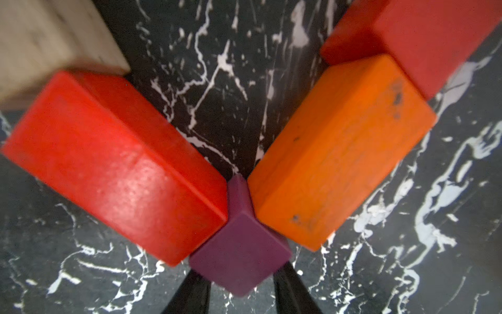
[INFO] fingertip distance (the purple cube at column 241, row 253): 3.7 centimetres
